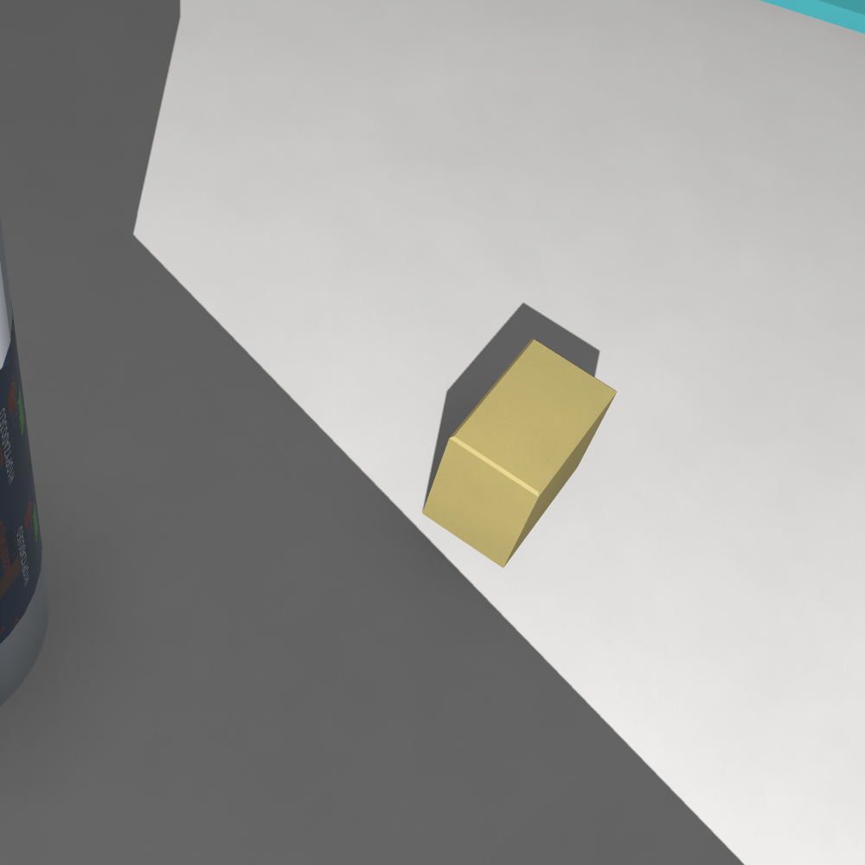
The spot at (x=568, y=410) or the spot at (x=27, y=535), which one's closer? spot at (x=27, y=535)
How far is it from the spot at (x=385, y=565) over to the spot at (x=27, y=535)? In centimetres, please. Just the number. 14.1
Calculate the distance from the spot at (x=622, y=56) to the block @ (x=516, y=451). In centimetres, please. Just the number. 29.3
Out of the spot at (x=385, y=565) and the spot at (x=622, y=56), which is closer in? spot at (x=385, y=565)
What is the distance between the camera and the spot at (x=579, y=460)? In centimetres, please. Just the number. 49.5
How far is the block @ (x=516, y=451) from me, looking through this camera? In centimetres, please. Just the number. 43.8
